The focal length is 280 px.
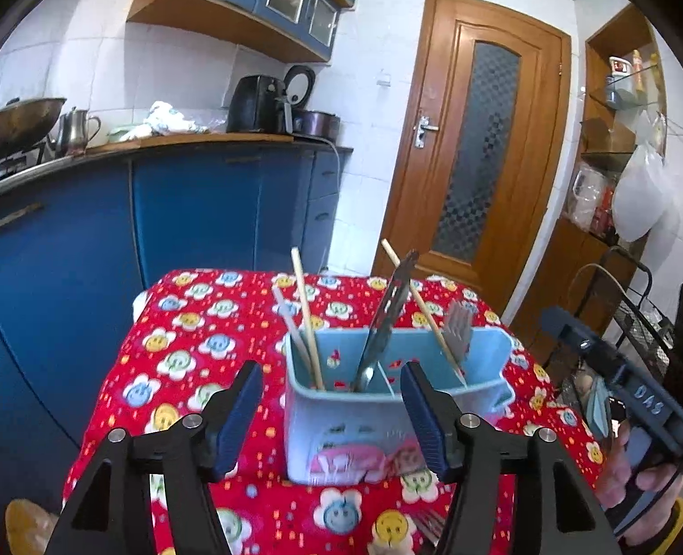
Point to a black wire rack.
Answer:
(643,314)

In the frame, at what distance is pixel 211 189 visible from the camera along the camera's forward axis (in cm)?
66.5

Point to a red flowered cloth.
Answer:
(184, 346)

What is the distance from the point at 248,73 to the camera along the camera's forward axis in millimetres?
1106

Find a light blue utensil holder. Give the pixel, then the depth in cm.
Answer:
(341, 436), 14.6 cm

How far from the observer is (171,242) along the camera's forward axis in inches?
23.45

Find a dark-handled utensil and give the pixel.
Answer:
[388,319]

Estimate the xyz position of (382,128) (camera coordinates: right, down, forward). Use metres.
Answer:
(0.224, -0.818, 1.354)

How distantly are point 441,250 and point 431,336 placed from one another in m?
1.403

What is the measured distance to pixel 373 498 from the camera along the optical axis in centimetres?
16.4

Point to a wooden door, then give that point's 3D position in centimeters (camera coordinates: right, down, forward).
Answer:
(476, 157), at (69.8, -63.4, 122.8)

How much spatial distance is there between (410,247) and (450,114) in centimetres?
78.9

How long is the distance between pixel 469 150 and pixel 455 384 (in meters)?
1.396

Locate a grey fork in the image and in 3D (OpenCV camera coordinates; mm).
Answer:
(459, 328), at (87, 36, 189)

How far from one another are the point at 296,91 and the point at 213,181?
0.981 meters

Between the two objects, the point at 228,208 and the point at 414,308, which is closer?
the point at 414,308

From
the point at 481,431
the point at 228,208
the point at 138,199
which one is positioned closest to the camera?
the point at 481,431

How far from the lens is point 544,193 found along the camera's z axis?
114.5 centimetres

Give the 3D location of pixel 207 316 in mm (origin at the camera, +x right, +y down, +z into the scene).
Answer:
(-170, 48, 321)

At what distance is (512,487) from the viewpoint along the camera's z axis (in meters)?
0.166

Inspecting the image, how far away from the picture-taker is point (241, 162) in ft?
2.416

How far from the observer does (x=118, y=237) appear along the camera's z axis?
17.26 inches

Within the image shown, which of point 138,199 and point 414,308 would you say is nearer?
point 414,308
